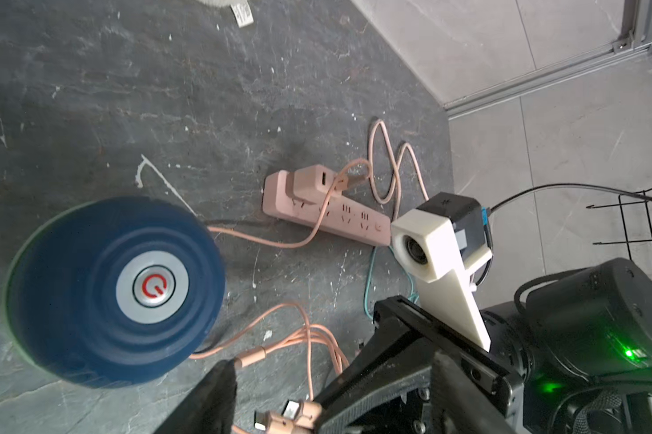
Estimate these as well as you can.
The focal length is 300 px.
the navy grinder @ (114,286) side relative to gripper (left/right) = left
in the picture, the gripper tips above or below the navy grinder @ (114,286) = below
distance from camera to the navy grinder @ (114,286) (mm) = 123
